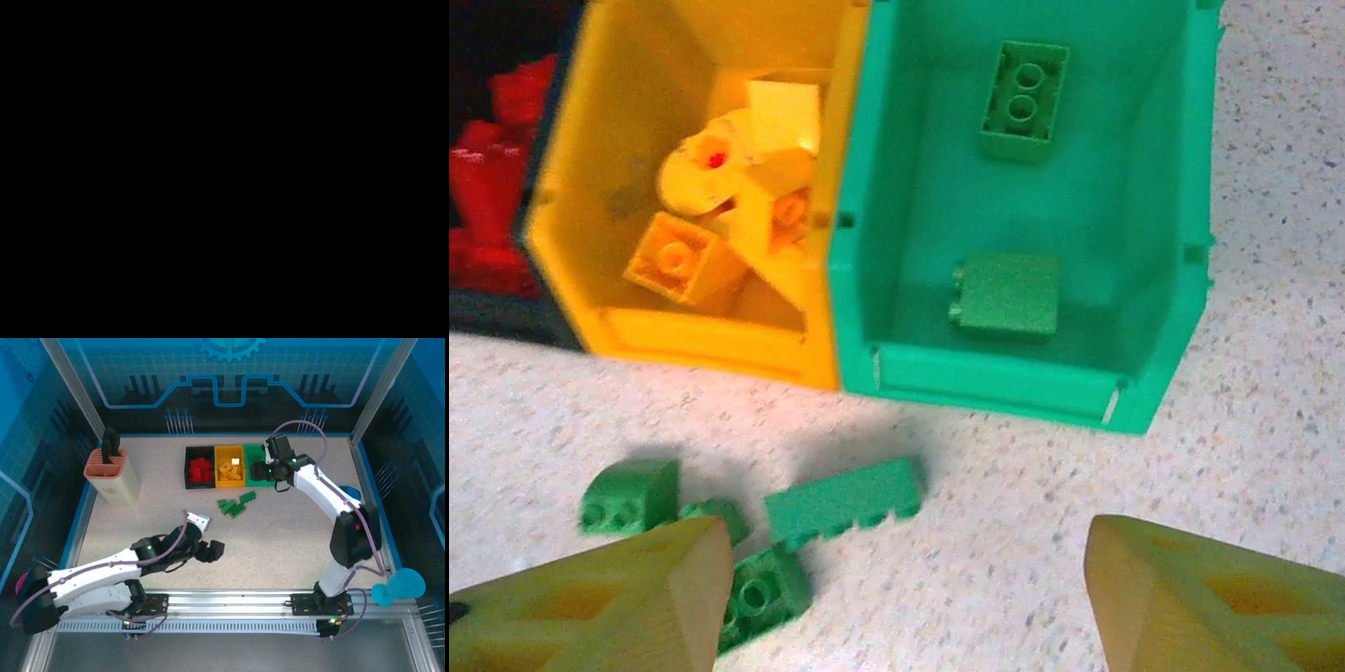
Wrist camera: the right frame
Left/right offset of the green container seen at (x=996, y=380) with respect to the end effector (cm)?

Maybe 3.5 centimeters right.

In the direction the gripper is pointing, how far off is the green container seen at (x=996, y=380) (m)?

0.113 meters or so.

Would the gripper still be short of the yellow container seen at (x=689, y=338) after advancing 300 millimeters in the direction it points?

no

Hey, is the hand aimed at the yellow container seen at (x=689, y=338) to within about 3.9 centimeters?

no

